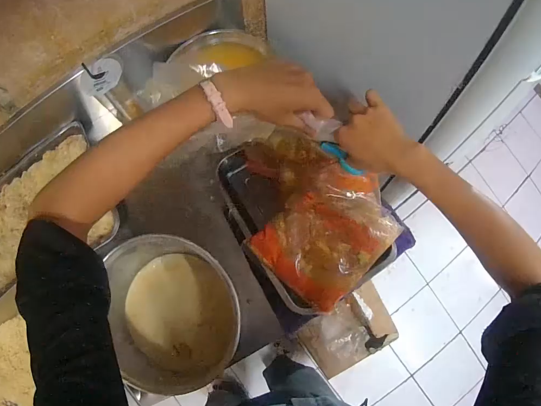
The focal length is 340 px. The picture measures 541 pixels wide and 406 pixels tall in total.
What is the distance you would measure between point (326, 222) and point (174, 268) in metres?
0.269

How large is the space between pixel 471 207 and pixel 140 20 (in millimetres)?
612

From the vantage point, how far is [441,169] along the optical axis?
0.332 m

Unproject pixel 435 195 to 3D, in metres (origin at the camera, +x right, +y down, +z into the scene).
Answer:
(0.178, -0.005, 0.330)

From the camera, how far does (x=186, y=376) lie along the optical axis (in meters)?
0.443

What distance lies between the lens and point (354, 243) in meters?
0.503

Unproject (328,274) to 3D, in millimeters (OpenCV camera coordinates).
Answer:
(88, 109, 498)

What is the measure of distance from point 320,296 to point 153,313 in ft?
0.921

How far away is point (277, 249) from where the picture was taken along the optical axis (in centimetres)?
51.5

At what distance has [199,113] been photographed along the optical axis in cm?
30.2

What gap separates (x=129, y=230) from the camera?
0.635m

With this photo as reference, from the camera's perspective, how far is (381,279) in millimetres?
1372

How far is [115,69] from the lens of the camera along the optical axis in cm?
50.7

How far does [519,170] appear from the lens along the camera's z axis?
1.467 metres

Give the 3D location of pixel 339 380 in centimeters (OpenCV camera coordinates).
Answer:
(28.9, 76.7, 127.1)
